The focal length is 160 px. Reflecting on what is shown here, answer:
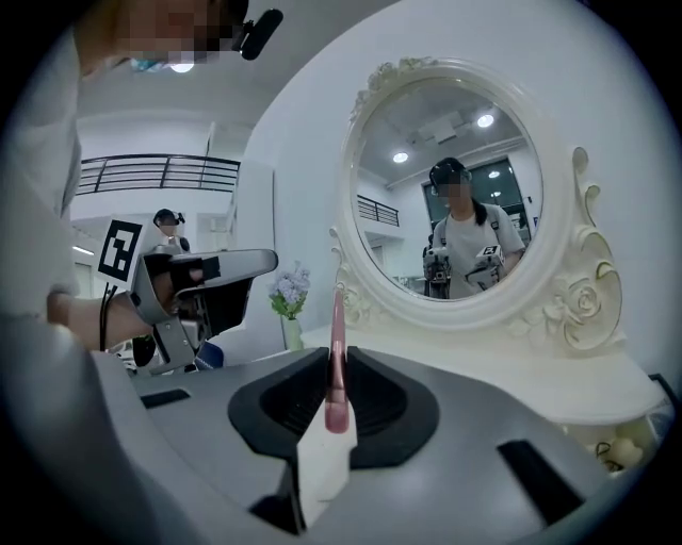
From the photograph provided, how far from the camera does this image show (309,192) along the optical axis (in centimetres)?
67.0

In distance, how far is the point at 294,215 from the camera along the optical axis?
0.80 meters

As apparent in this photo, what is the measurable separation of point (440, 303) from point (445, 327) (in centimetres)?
4.6

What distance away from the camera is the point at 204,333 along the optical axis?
149 mm

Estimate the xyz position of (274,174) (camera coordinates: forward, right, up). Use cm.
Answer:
(104.7, -50.5, 71.2)

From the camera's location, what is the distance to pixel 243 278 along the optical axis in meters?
0.14

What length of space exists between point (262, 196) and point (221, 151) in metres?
3.62

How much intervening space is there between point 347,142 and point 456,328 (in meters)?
0.56

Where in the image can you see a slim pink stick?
(337, 342)

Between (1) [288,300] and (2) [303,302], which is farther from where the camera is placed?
(2) [303,302]

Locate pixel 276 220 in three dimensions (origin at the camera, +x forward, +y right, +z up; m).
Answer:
(1.020, -0.444, 0.330)

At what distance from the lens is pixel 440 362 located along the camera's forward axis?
0.799ft

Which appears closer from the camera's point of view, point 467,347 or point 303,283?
point 467,347

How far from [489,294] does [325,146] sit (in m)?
0.71

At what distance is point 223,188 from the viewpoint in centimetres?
257.8

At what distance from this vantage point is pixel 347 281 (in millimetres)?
480

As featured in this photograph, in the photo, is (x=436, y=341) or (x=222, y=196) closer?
(x=436, y=341)

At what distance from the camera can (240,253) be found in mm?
139
